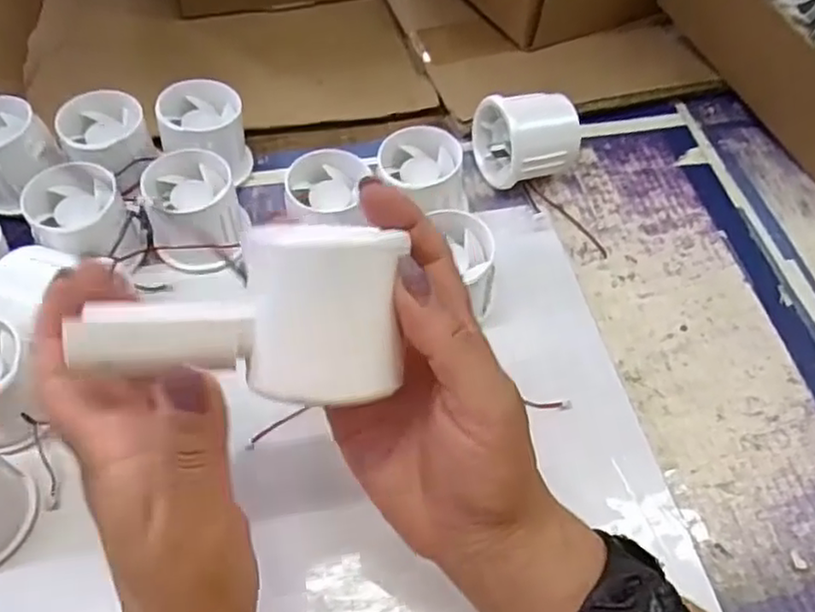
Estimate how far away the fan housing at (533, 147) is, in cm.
43.8
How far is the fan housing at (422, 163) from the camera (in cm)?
41.8
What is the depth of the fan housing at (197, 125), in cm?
43.1
